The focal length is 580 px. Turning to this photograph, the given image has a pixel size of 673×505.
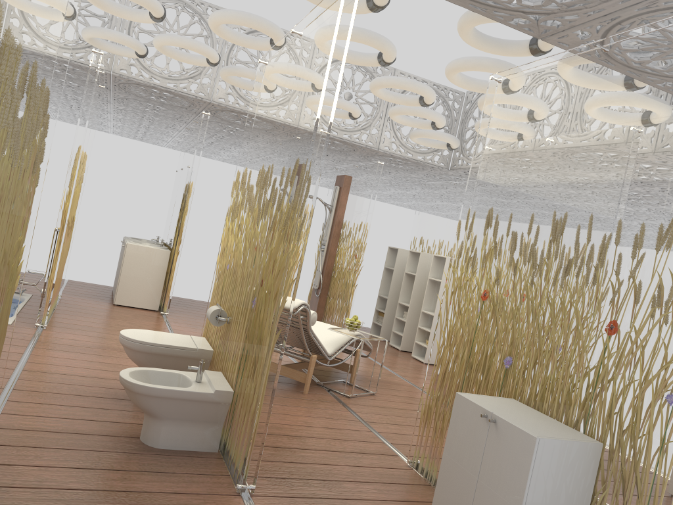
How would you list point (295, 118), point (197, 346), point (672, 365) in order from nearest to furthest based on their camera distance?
point (672, 365) < point (295, 118) < point (197, 346)

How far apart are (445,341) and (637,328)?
1395 millimetres

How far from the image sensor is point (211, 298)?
14.7 ft

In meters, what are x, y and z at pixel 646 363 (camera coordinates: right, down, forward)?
(1.25, 0.45, 2.36)

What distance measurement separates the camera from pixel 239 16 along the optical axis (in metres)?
4.97

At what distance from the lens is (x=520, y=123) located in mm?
3410

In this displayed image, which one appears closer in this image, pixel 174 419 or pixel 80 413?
pixel 174 419

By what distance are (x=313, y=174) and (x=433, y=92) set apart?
3473mm

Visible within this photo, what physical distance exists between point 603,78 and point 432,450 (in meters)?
2.31

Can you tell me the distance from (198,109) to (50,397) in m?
5.50

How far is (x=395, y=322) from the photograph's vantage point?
8.80m

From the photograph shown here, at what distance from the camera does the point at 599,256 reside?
2.69 metres

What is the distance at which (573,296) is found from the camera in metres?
2.78

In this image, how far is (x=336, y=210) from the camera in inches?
355

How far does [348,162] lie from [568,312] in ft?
25.5

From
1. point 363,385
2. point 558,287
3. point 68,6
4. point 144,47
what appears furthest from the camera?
point 144,47

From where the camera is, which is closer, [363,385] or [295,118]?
[295,118]

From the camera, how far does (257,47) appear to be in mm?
5577

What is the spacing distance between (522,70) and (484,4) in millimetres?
477

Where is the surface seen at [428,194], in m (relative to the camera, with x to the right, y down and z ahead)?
(1.46, -0.92, 9.29)

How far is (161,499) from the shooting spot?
2.69 m

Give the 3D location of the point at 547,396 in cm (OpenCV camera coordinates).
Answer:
(102, 69, 281)

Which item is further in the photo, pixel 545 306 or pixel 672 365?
pixel 545 306
